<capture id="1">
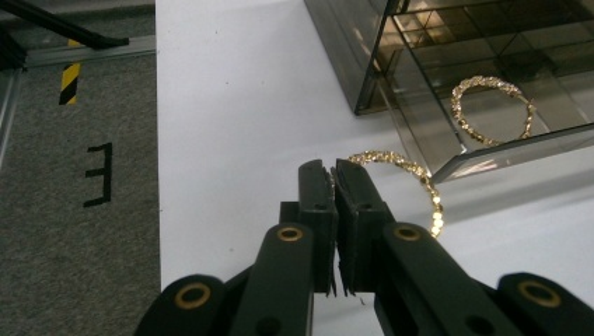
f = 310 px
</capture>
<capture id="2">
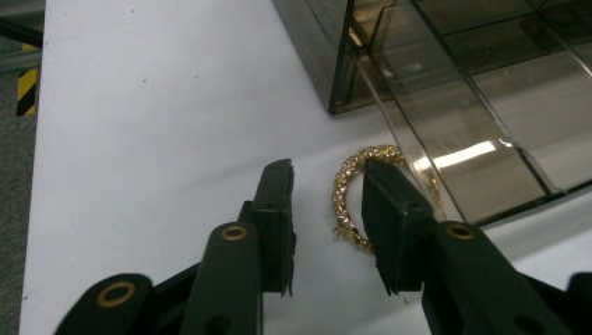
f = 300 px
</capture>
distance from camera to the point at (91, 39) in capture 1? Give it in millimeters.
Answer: 1061 millimetres.
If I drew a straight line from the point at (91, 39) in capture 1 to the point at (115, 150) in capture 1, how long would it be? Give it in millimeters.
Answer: 456 millimetres.
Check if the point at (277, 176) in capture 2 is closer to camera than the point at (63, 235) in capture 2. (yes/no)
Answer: Yes.
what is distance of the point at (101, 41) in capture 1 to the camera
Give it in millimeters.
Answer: 1080 millimetres.
